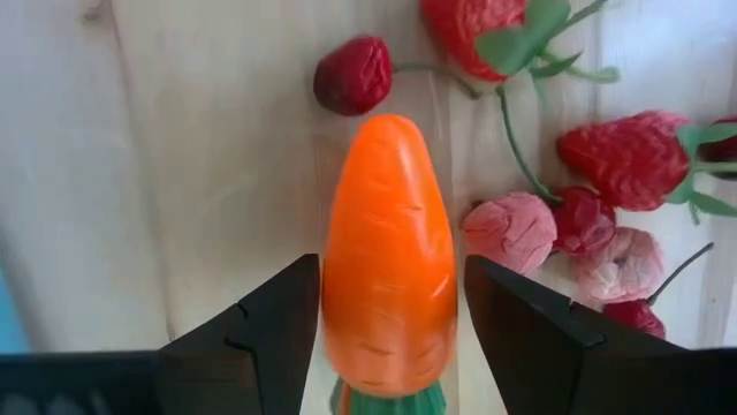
Operator: Moving rightward in the image from the small red fruit located at (351, 82), is the gripper heading toward or away from the red cherry located at (584, 214)? Format: JSON
Robot: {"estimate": "toward"}
Operator: If this photo were turned upside down, would the red cherry located at (584, 214) show up to the left or right of the small red fruit located at (351, 82)? Format: JSON
Robot: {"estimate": "left"}
